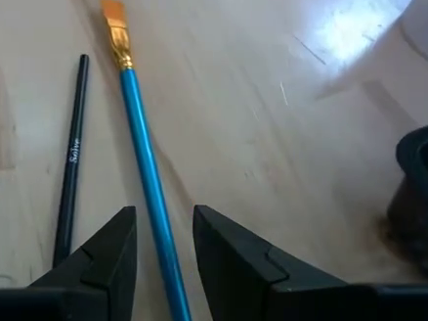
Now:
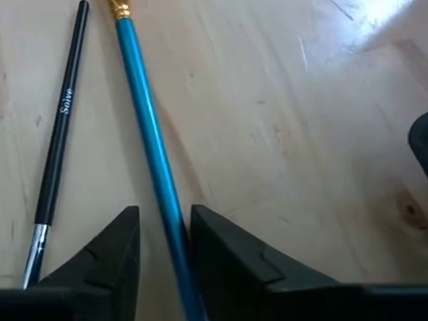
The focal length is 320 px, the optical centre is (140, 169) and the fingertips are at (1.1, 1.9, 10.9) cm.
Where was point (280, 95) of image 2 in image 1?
[267, 135]
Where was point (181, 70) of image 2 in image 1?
[178, 116]
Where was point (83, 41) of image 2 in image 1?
[86, 92]
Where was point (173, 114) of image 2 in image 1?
[173, 159]
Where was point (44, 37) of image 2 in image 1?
[49, 89]
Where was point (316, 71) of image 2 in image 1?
[297, 113]
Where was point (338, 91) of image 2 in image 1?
[318, 130]
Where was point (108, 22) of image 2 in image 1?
[110, 73]
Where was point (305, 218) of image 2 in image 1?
[297, 246]
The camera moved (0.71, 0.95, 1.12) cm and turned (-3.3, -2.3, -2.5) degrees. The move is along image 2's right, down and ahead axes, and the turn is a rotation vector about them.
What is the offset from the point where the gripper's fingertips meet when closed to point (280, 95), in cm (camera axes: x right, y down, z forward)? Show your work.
Same point in image 1: (267, 135)
Lens distortion: small
With the camera's turn undone = (267, 135) rotated by (3.3, 2.3, 2.5) degrees = (285, 121)
Parallax in y = 121 − 95 = 26 px
Pixels from centre = 121 − 169 = -48 px
Depth = (focal length × move down − pixels from centre × move ahead) / parallax = (320 × 0.95 − (-48) × 1.12) / 26 = (304 − (-53.76)) / 26 = 357.76 / 26 = 13.8 cm
Right of the camera = (x − centre x) × depth / focal length = (280 − 140) × 13.8 / 320 = 6.0 cm
Down from the camera = (y − centre y) × depth / focal length = (95 − 169) × 13.8 / 320 = -3.2 cm
Offset = (right, down, depth) − fingertips = (6.0, -3.2, 13.8) − (1.1, 1.9, 10.9) = (4.9, -5.1, 2.9) cm
If I closed now, would that point be between the fingertips? no
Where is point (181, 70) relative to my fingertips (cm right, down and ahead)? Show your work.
Same point in image 1: (178, 116)
Lens distortion: small
With the camera's turn undone = (178, 116) rotated by (3.3, 2.3, 2.5) degrees = (194, 99)
Parallax in y = 99 − 70 = 29 px
Pixels from centre = 99 − 169 = -70 px
Depth = (focal length × move down − pixels from centre × move ahead) / parallax = (320 × 0.95 − (-70) × 1.12) / 29 = (304 − (-78.4)) / 29 = 382.4 / 29 = 13.2 cm
Right of the camera = (x − centre x) × depth / focal length = (181 − 140) × 13.2 / 320 = 1.7 cm
Down from the camera = (y − centre y) × depth / focal length = (70 − 169) × 13.2 / 320 = -4.1 cm
Offset = (right, down, depth) − fingertips = (1.7, -4.1, 13.2) − (1.1, 1.9, 10.9) = (0.6, -6.0, 2.3) cm
If I closed now, would that point be between the fingertips? no
